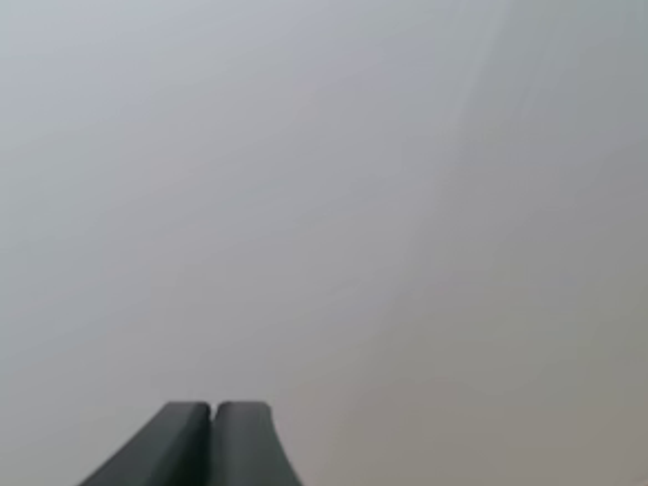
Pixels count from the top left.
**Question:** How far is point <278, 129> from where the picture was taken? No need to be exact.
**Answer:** 67 cm.

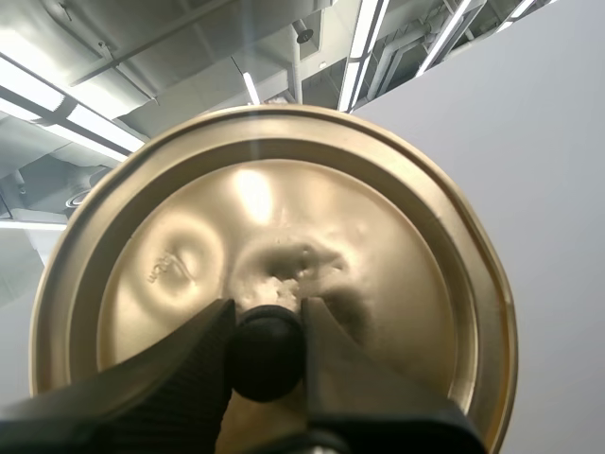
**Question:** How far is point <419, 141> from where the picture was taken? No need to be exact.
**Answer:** 40 cm.

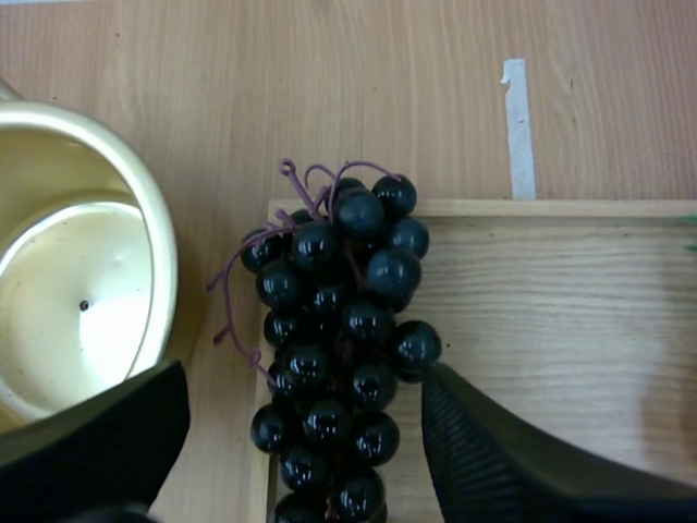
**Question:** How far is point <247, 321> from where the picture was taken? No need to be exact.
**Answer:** 22 cm.

